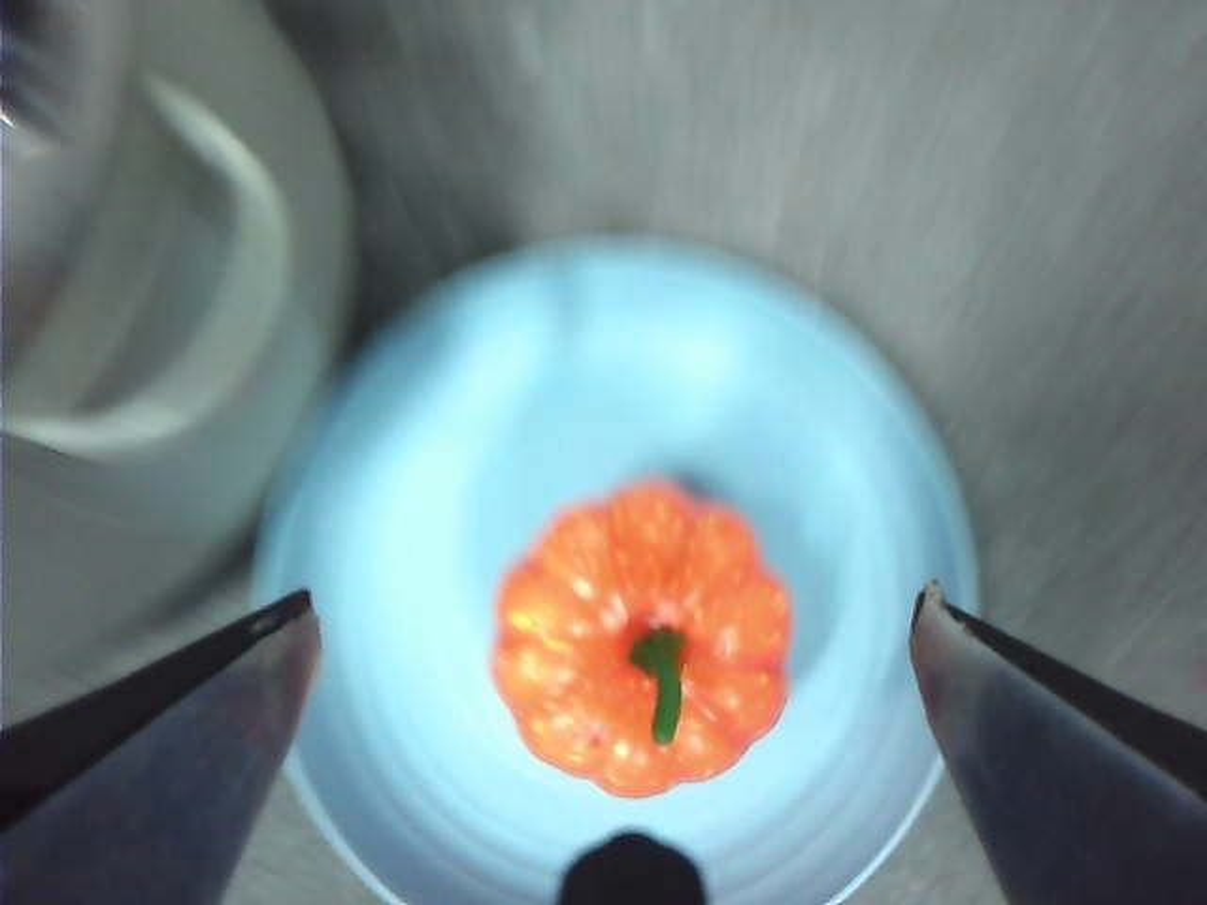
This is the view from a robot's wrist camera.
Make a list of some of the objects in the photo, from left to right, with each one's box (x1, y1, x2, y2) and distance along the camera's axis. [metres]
light blue plate: [256, 239, 977, 905], 0.275 m
orange toy pumpkin: [494, 483, 790, 798], 0.203 m

